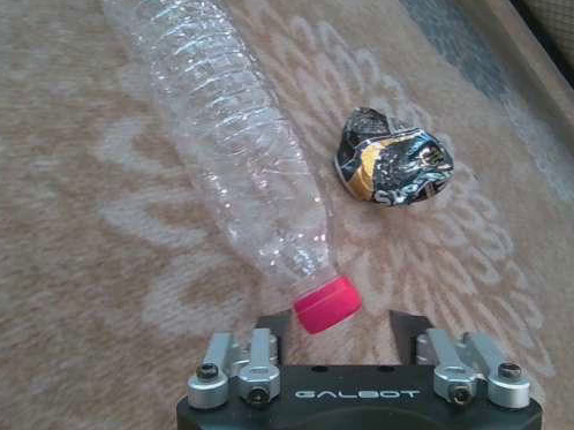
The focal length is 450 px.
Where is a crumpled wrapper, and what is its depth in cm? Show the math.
Pixel: (394, 158)
Edges: (339, 143), (443, 185)
Span in pixels = √((443 − 339)² + (185 − 143)²) = 112 px
Physical span ≈ 8.6 cm
Depth = focal length × physical span ÷ span in pixels = 450 × 8.6 ÷ 112 = 34.6 cm
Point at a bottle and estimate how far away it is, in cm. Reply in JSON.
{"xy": [216, 117], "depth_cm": 21.4}
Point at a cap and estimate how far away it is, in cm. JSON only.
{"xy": [327, 303], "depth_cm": 20.2}
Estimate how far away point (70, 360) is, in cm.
16.5
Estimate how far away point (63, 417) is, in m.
0.155
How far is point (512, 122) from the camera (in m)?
0.797
